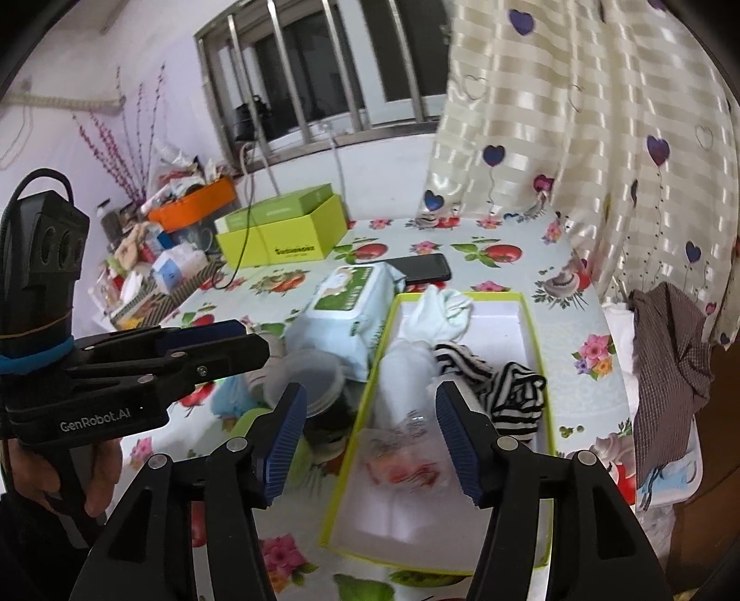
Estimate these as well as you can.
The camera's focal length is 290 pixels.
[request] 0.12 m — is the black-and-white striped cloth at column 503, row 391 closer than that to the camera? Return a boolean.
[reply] False
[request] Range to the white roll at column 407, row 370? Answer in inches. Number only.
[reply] 9.0
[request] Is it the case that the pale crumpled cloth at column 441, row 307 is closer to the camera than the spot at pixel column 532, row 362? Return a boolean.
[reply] False
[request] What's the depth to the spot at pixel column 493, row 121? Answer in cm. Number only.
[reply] 36.4
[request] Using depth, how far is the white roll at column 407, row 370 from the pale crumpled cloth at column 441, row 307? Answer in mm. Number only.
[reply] 87
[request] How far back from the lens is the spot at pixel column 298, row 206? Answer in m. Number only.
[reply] 0.486
